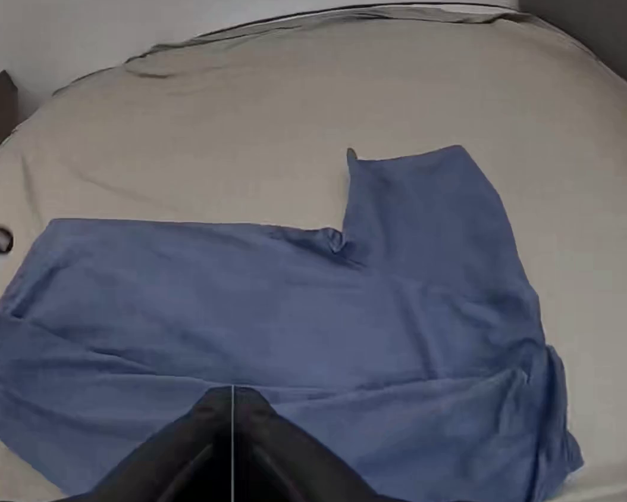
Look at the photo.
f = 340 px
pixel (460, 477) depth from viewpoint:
194 millimeters
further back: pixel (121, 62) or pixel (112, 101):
pixel (121, 62)
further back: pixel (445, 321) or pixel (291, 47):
pixel (291, 47)
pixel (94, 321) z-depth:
295 millimeters
